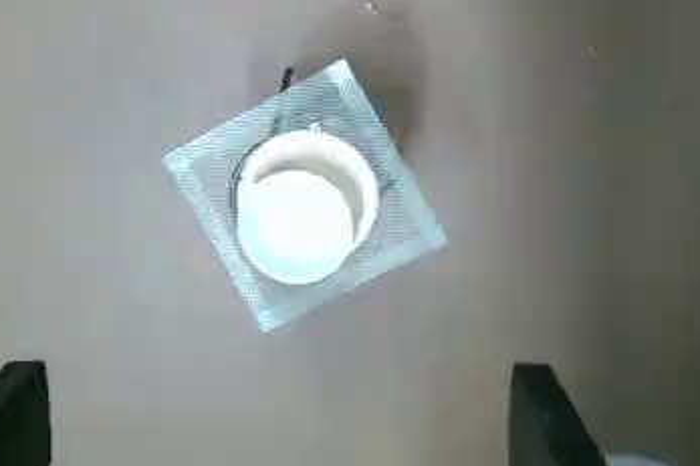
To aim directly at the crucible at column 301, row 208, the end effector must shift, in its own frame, down.
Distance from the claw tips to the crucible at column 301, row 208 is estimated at 291 mm.
